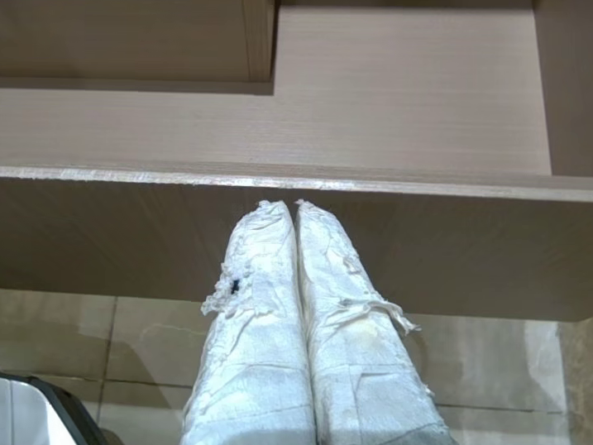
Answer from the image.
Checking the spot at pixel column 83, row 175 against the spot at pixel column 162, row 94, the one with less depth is the spot at pixel column 83, row 175.
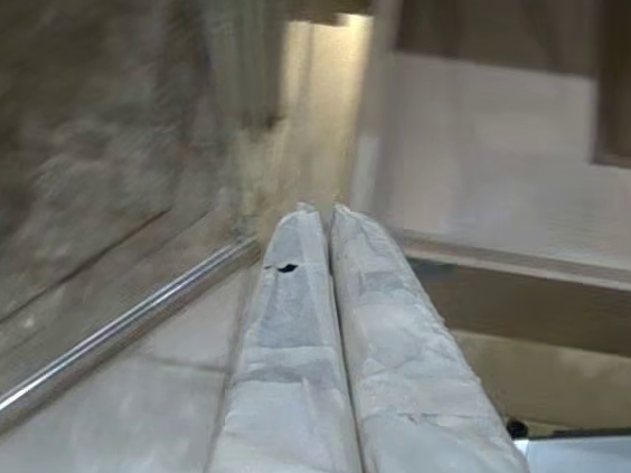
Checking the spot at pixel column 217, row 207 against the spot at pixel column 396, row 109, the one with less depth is the spot at pixel column 396, row 109.
